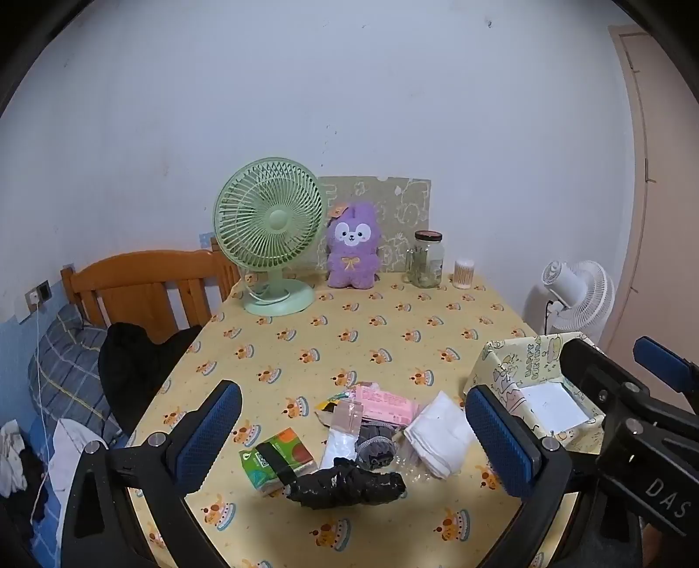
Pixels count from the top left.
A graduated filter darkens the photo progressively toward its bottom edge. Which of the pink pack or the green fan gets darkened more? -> the pink pack
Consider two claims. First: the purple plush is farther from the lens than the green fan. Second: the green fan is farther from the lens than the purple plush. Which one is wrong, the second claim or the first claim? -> the second claim
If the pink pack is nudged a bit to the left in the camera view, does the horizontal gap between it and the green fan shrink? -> yes
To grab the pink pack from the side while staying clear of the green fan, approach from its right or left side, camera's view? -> right
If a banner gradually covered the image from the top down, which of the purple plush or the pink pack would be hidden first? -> the purple plush
